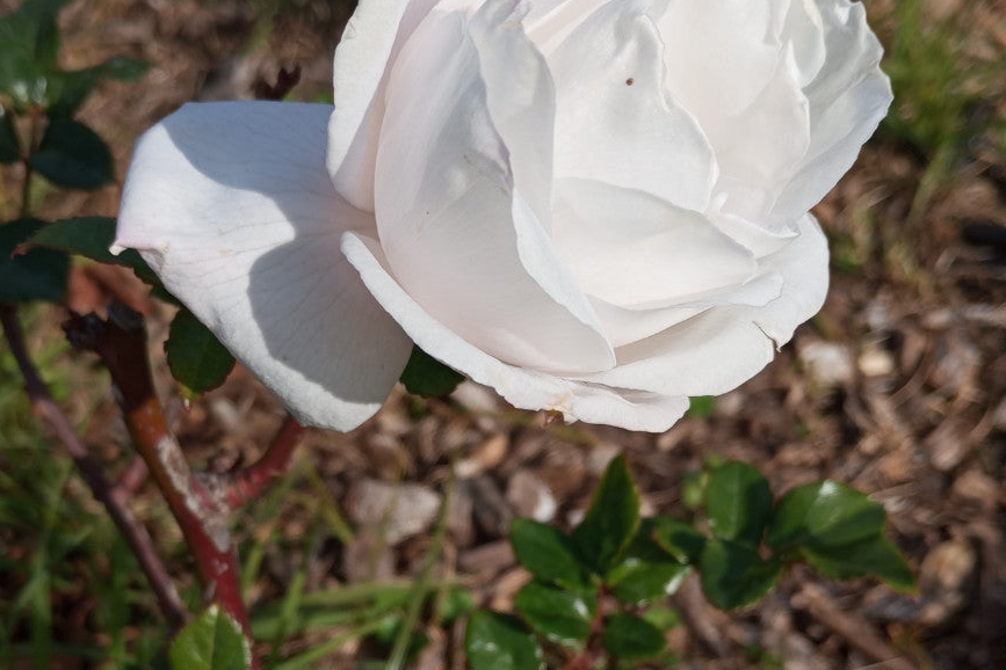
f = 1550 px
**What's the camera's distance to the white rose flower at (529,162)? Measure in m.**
approx. 0.214 m

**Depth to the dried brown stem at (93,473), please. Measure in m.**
approx. 0.303 m

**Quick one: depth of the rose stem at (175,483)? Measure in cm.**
approx. 27.0 cm

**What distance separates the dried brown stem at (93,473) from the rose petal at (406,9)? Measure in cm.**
approx. 12.3 cm

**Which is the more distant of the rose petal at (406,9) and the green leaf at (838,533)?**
the green leaf

